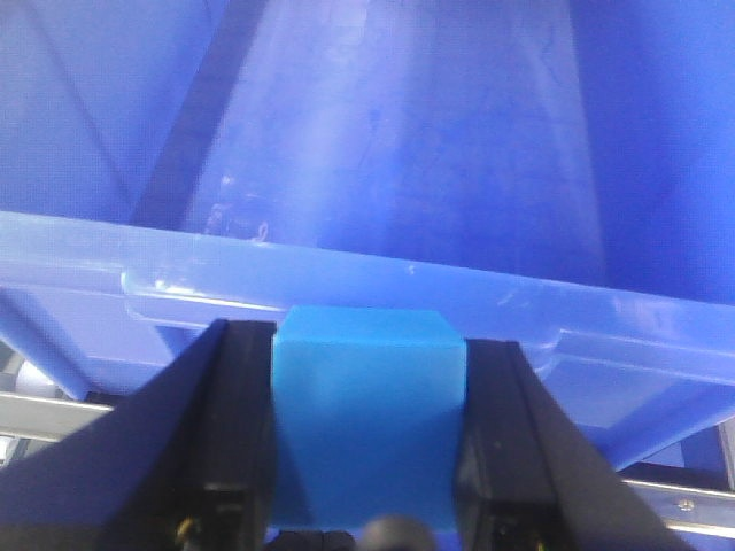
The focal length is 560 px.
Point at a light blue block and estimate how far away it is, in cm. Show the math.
Location: (369, 381)
Edges: (369, 309), (369, 518)
Span in the image = 518 - 309 = 209 px
True span ~ 3.9 cm
Depth = focal length * true span / span in the image = 560 * 3.9 / 209 = 10.4 cm
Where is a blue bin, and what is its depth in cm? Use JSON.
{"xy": [511, 167], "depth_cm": 41.5}
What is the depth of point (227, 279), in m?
0.161
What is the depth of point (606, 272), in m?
0.365
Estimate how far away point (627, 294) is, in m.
0.164
